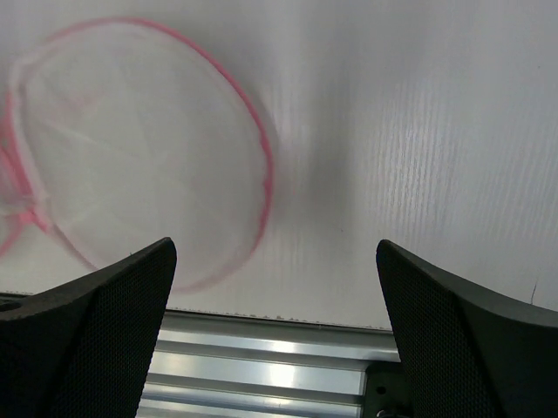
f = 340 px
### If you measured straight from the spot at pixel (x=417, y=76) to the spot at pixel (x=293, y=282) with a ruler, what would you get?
14.3 cm.

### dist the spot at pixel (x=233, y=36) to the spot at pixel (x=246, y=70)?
1.9 cm.

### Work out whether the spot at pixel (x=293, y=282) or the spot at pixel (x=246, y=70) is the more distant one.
The spot at pixel (x=293, y=282).

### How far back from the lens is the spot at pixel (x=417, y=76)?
18.4 cm.

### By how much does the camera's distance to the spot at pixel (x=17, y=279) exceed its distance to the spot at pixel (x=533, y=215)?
5.1 cm.

